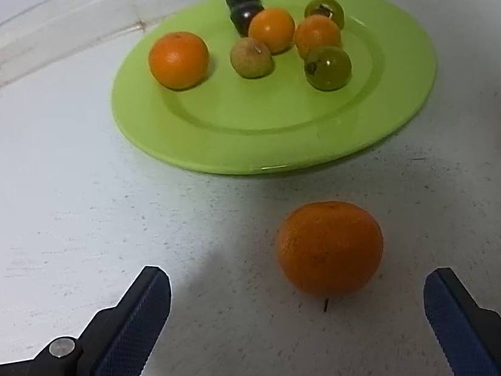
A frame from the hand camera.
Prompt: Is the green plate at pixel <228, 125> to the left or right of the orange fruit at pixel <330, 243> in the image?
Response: Left.

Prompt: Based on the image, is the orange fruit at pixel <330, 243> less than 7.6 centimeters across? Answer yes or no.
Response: Yes.

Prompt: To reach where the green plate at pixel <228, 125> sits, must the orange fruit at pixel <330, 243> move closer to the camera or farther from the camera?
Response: Farther.

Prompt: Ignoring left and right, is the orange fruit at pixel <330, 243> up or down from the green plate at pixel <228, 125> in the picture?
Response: Down.

